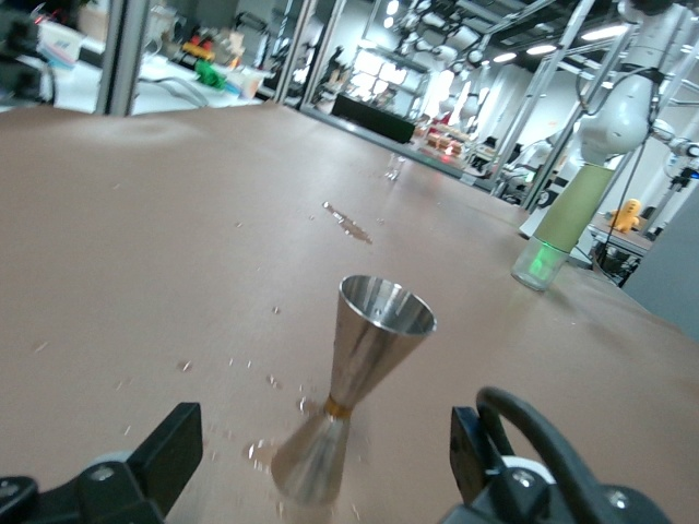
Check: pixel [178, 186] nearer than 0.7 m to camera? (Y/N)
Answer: Y.
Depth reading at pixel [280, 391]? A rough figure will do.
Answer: 0.29 m.
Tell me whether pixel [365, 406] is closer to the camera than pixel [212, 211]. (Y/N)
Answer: Y.
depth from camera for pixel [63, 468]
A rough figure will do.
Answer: 0.19 m.
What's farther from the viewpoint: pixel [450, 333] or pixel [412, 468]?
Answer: Pixel [450, 333].
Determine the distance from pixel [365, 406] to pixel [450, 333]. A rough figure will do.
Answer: 0.19 m.
